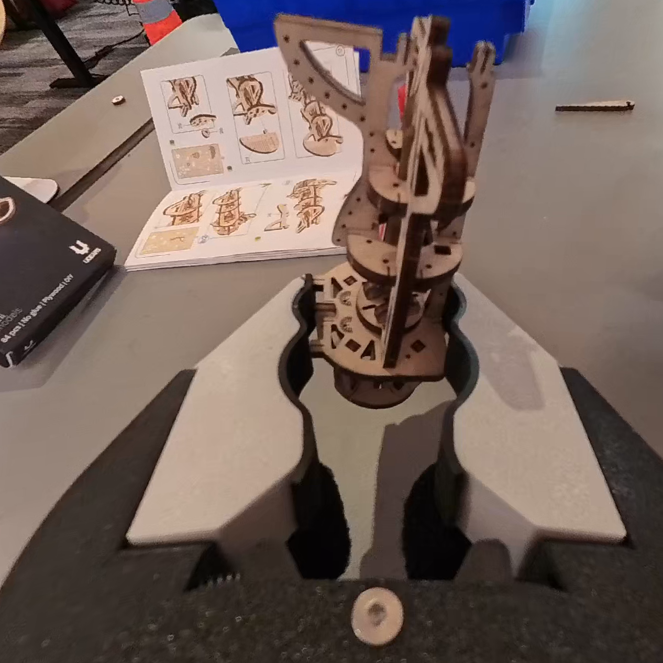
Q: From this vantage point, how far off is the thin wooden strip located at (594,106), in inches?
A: 11.1 inches.
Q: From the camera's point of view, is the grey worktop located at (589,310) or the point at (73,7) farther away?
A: The point at (73,7).
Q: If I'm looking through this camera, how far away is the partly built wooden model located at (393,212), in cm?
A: 8.6 centimeters.
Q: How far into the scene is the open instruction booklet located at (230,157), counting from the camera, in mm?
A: 341 millimeters.
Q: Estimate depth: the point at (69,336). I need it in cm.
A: 29.1 centimeters.
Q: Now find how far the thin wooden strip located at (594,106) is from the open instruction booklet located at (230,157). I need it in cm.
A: 27.7 centimeters.
